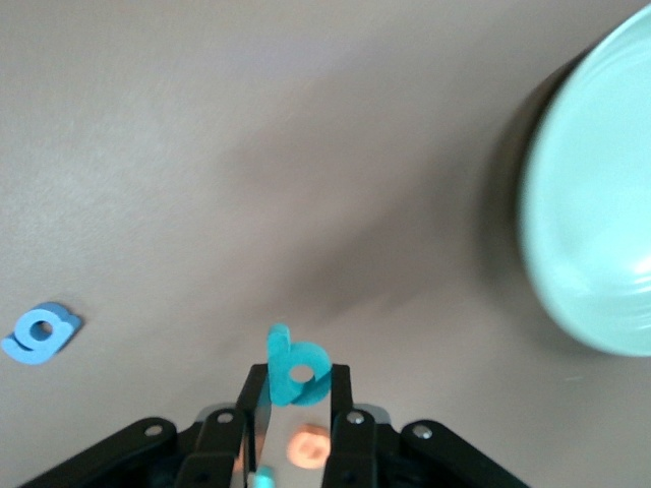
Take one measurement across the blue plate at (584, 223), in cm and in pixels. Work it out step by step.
True span: about 15.4 cm
Edges: (584, 59), (584, 342)
Apparent span = 342 - 59 = 283 px
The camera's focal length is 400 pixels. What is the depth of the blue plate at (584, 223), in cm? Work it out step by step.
Distance = focal length * true span / apparent span = 400 * 15.4 / 283 = 21.8 cm
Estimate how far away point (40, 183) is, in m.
0.192
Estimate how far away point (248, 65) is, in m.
0.192
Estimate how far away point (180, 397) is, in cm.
22.8
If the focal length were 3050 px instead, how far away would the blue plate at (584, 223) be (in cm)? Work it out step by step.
Distance = focal length * true span / apparent span = 3050 * 15.4 / 283 = 166.0 cm
